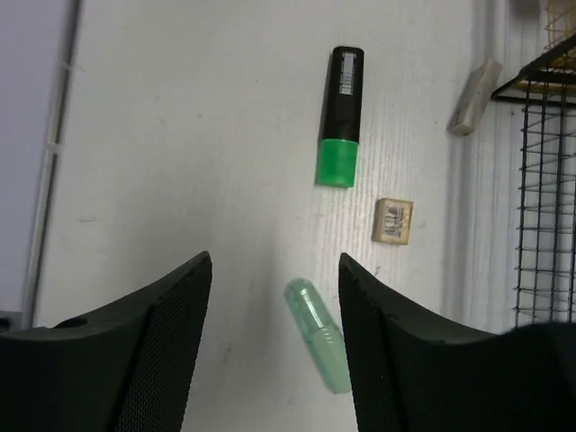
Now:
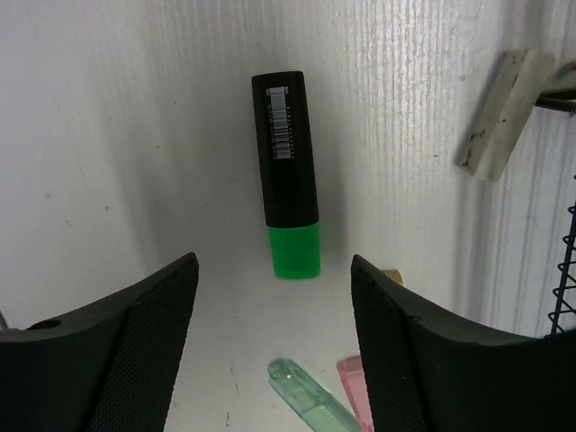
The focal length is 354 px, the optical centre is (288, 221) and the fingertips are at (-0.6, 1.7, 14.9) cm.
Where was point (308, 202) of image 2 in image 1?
[355, 126]
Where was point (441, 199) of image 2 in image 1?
[438, 152]
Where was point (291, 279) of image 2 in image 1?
[328, 186]
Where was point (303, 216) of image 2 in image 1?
[350, 134]
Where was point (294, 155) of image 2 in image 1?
[352, 93]
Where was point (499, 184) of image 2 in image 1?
[475, 148]
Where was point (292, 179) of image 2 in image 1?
[348, 108]
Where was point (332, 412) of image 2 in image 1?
[330, 338]
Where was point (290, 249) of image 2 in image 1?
[336, 157]
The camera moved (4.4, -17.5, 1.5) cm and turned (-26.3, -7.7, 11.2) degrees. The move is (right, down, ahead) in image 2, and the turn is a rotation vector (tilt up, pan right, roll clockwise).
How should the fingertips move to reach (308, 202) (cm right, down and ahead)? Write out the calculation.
Same point in image 1: (355, 126)
Lens distortion: small
Corrected for the turn = (355, 126) rotated by (26.3, 7.7, -11.2) degrees = (389, -121)
Disparity in y = -121 - 202 = -323 px
Pixels from centre = -121 - 221 = -342 px
Depth = (focal length * move down - pixels from centre * move ahead) / disparity = (354 * (-17.5) - (-342) * 1.5) / (-323) = (-6195 - (-513)) / (-323) = -5682 / (-323) = 17.6 cm
Right of the camera = (x - centre x) * depth / focal length = (308 - 288) * 17.6 / 354 = 1.0 cm
Down from the camera = (y - centre y) * depth / focal length = (202 - 221) * 17.6 / 354 = -0.9 cm
Offset = (right, down, depth) - fingertips = (1.0, -0.9, 17.6) - (-0.6, 1.7, 14.9) = (1.6, -2.6, 2.7) cm
If I closed now, would that point be between the fingertips? no
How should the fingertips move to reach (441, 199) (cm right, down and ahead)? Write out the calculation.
Same point in image 1: (438, 152)
Lens distortion: small
Corrected for the turn = (438, 152) rotated by (26.3, 7.7, -11.2) degrees = (508, -112)
Disparity in y = -112 - 199 = -311 px
Pixels from centre = -112 - 221 = -333 px
Depth = (focal length * move down - pixels from centre * move ahead) / disparity = (354 * (-17.5) - (-333) * 1.5) / (-311) = (-6195 - (-499.5)) / (-311) = -5695.5 / (-311) = 18.3 cm
Right of the camera = (x - centre x) * depth / focal length = (441 - 288) * 18.3 / 354 = 7.9 cm
Down from the camera = (y - centre y) * depth / focal length = (199 - 221) * 18.3 / 354 = -1.1 cm
Offset = (right, down, depth) - fingertips = (7.9, -1.1, 18.3) - (-0.6, 1.7, 14.9) = (8.5, -2.8, 3.4) cm
If I closed now, would that point be between the fingertips? no
